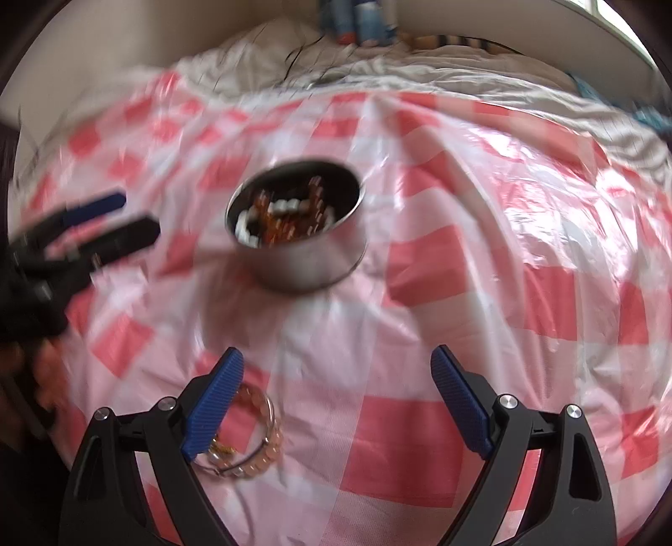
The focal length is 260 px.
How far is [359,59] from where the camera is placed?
53.7 cm

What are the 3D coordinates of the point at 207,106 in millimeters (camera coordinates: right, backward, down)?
(-274, -400, -367)

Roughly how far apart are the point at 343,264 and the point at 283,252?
1.72 inches

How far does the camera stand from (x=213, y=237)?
0.215m

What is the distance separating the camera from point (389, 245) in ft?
0.613

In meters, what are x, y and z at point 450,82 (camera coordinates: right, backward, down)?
(0.258, -0.420, -0.459)

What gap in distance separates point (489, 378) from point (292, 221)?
0.521ft

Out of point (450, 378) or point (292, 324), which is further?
point (292, 324)

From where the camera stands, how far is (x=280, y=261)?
5.94 inches

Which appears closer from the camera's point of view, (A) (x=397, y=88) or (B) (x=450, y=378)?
(B) (x=450, y=378)

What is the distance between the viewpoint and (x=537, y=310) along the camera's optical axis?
0.130m

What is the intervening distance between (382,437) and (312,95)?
21.74 inches

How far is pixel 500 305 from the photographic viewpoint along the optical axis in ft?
0.436

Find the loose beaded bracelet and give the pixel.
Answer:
[248,437]

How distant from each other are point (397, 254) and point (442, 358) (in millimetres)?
98

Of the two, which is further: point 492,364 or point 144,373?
point 144,373

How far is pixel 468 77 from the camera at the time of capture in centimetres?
40.5

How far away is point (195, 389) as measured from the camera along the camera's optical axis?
0.076 m
